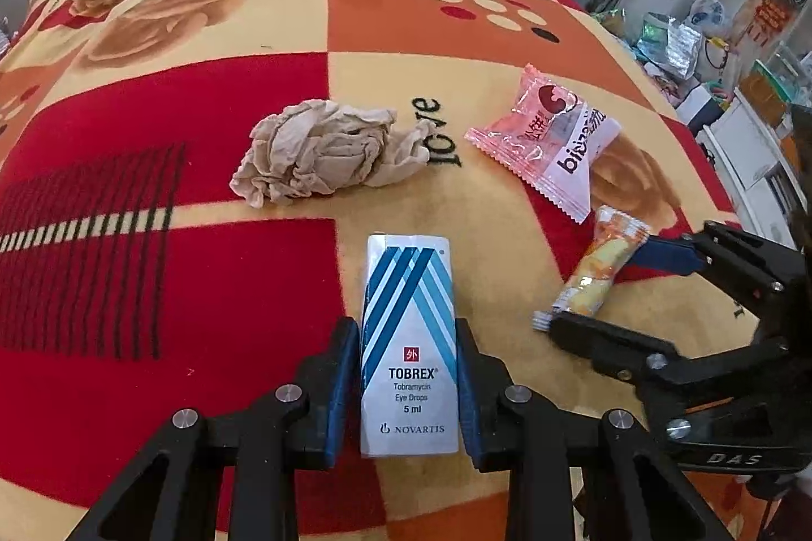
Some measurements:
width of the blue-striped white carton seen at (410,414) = 2.7 centimetres
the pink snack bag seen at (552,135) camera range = 16.8 centimetres
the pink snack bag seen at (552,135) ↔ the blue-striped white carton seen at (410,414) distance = 15.3 centimetres
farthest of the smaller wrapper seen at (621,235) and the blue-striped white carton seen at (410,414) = the smaller wrapper
